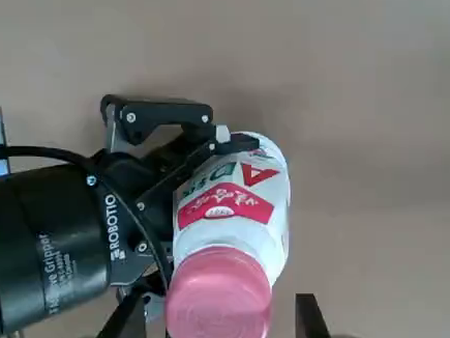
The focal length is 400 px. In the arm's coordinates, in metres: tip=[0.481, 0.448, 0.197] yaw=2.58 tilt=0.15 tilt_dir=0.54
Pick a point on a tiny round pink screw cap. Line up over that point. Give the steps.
Tiny round pink screw cap: at (219, 316)
Spot straight below the gripper: (222, 307)
Offset right in the picture ~ 0.000 m
Offset up in the picture ~ 0.004 m
Picture right, in the arm's axes = (cos(yaw), sin(yaw)) = (cos(2.58), sin(2.58)) = (-0.846, 0.533)
Picture up, in the arm's axes = (-sin(yaw), cos(yaw)) = (-0.533, -0.846)
Move = offset right * picture right + offset up * picture up = 0.000 * (-0.846, 0.533) + 0.004 * (-0.533, -0.846) = (-0.002, -0.003) m
Target = tip + move = (0.481, 0.448) + (-0.002, -0.003) = (0.479, 0.445) m
Distance to move = sqrt((-0.002)**2 + (-0.003)**2) = 0.004 m
Lined up to begin with (within 0.02 m)? 0.004 < 0.02, so yes
